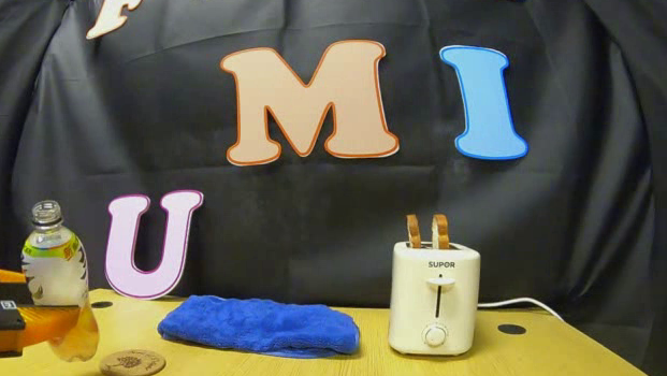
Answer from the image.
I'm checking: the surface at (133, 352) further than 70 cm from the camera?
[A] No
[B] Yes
A
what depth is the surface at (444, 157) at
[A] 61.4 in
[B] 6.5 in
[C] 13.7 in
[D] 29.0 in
D
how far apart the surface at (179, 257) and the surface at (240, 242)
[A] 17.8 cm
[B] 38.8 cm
A
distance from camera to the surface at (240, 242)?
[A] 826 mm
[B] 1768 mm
A
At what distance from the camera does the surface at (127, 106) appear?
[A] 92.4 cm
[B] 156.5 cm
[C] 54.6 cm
A
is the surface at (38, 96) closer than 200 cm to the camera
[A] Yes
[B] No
A
